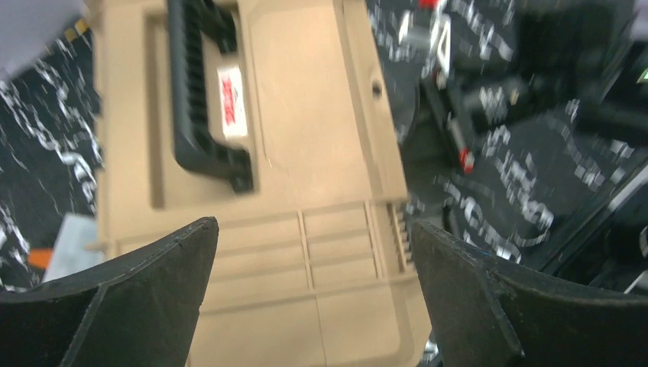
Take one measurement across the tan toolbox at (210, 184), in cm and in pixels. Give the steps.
Actual size ≈ 22.3 cm
Edges: (99, 190), (402, 176)
Size in the image = √((402 - 99)² + (190 - 176)²) = 303 px
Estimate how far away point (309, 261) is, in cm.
22.2
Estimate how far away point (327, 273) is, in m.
0.221
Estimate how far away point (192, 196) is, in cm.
23.5
